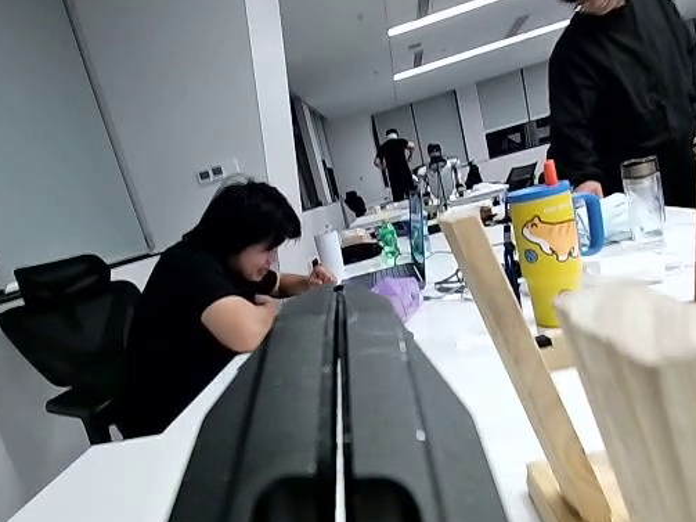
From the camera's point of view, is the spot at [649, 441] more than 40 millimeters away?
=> Yes
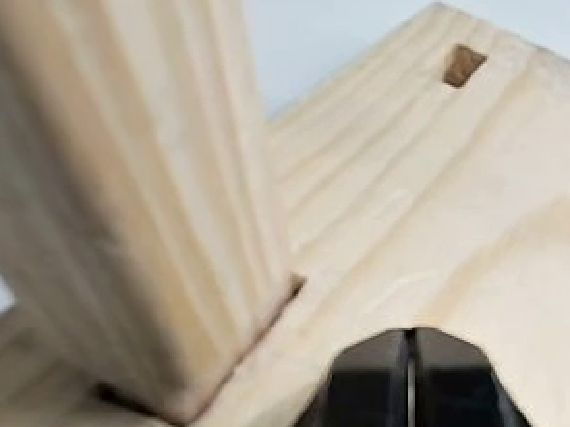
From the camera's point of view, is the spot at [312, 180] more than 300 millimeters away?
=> No
